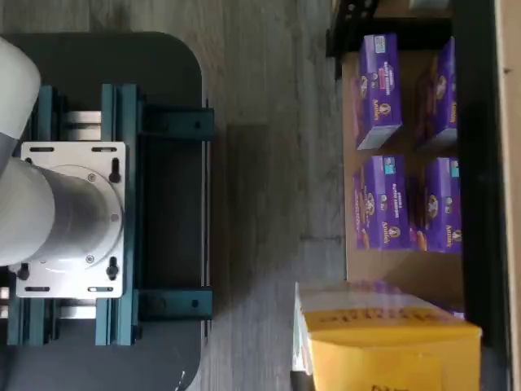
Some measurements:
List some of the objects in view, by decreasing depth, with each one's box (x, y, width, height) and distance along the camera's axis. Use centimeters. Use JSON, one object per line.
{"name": "purple box", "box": [415, 37, 42, 112], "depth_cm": 80.3}
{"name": "purple box", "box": [356, 34, 46, 116], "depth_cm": 72.7}
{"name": "purple box", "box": [424, 157, 38, 96], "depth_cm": 71.2}
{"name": "purple box", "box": [361, 155, 50, 94], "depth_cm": 71.1}
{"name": "black metal shelf", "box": [326, 0, 187, 391], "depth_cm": 30.9}

